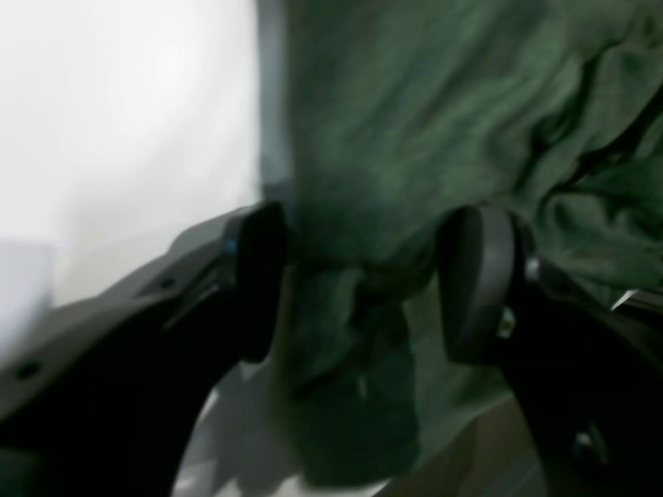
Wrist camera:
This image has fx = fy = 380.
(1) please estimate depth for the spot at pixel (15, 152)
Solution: Roughly 0.079 m.
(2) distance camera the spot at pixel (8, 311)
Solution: Roughly 0.084 m.
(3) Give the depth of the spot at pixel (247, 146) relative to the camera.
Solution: Roughly 0.097 m.
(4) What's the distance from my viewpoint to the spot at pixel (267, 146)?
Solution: Roughly 0.097 m.
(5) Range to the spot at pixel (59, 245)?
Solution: Roughly 0.086 m.
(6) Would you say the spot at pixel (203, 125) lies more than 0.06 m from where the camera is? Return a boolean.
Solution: True
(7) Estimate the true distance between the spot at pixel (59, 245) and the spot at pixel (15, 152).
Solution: Roughly 0.019 m.
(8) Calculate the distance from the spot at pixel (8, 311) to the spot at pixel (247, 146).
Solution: Roughly 0.061 m.
